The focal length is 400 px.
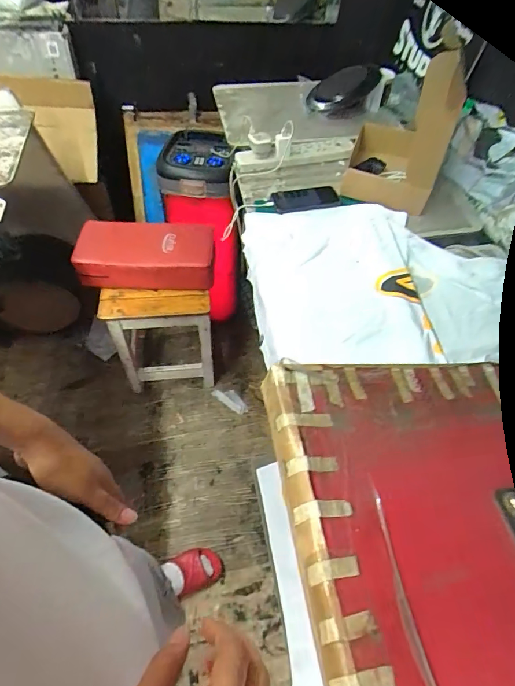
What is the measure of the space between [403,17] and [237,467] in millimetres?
1640

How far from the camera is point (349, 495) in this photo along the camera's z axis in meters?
0.303

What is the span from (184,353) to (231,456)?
477 millimetres

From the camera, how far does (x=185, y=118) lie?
1591 mm

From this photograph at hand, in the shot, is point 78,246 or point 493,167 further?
point 78,246

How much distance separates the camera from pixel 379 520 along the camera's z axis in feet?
0.978

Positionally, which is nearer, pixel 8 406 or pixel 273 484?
pixel 8 406

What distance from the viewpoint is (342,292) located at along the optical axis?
0.815 metres

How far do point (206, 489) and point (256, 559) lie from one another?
0.267 m

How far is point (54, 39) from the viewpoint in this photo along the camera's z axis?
1299 mm

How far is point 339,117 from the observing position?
1259 millimetres

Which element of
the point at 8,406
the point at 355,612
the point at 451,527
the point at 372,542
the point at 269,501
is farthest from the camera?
the point at 269,501

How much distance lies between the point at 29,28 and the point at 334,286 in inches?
54.08

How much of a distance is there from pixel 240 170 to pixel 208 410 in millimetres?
852

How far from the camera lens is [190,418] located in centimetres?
147.9

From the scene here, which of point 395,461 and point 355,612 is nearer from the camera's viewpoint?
point 355,612

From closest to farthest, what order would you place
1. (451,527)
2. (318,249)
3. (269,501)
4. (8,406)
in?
(451,527) → (8,406) → (269,501) → (318,249)

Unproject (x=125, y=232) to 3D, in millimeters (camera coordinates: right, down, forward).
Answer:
(-399, -334, 1211)

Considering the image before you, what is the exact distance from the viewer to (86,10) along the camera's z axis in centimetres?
143.0

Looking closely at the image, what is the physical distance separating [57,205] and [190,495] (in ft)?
3.666

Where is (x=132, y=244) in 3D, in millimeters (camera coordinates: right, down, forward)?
(-374, -295, 1194)

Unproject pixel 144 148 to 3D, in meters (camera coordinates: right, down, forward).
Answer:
(-0.452, -0.779, 1.598)

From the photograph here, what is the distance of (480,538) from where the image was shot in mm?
313
